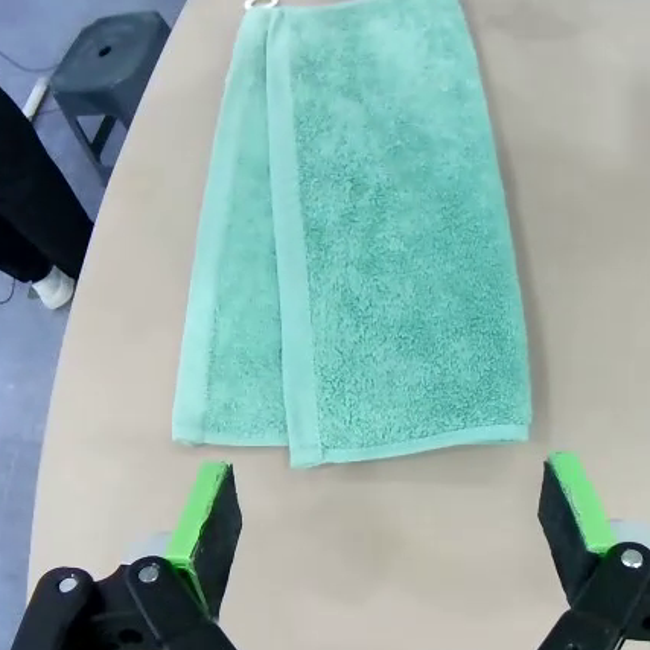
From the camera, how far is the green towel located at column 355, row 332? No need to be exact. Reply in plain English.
0.31 m.

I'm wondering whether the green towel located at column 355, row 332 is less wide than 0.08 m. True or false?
False

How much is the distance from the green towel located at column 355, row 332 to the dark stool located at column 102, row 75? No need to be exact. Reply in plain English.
Around 1.10 m.

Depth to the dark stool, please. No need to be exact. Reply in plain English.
Looks like 1.03 m.

